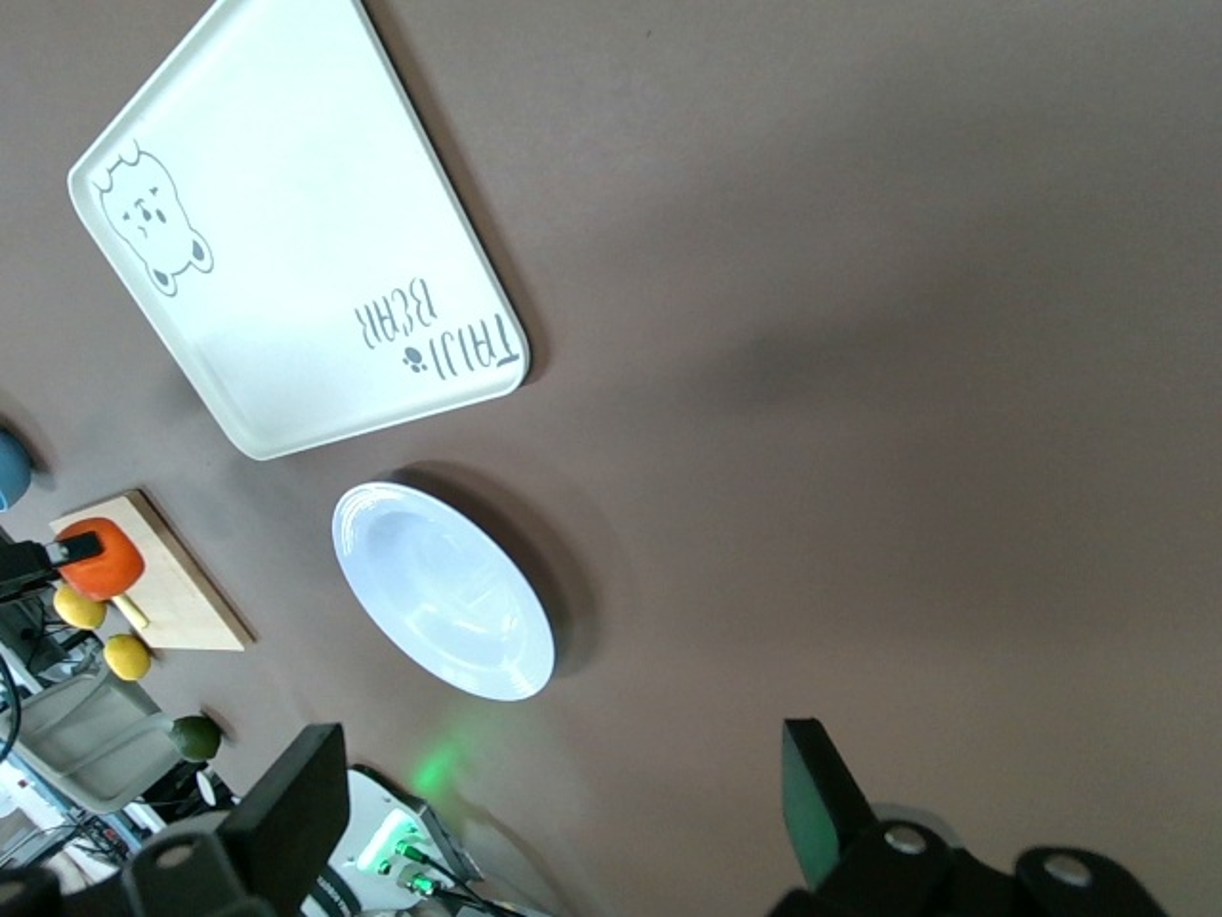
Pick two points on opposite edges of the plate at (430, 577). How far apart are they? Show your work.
Real span ≈ 21.6 cm
Edge pixels: (346, 494), (540, 688)
Apparent span = √((540 − 346)² + (688 − 494)²) = 274 px
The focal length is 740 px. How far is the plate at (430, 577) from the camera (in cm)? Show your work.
Depth = focal length × real span / apparent span = 740 × 21.6 / 274 = 58.3 cm
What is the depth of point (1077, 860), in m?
0.095
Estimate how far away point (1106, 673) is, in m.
0.369
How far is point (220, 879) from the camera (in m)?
0.098
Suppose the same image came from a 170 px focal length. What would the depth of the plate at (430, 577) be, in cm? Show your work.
Depth = focal length × real span / apparent span = 170 × 21.6 / 274 = 13.4 cm
